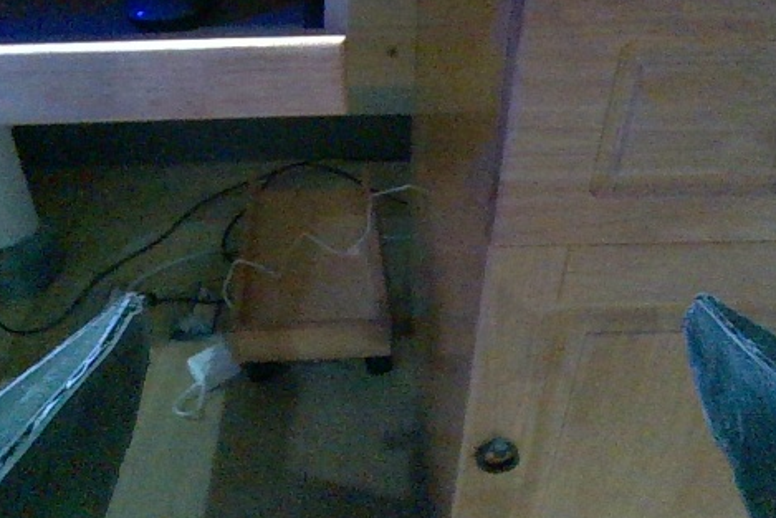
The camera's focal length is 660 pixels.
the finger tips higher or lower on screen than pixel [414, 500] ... higher
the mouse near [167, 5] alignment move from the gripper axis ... left: 11.3 cm / down: 3.2 cm
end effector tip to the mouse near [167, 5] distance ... 30.7 cm
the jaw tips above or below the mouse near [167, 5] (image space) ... below
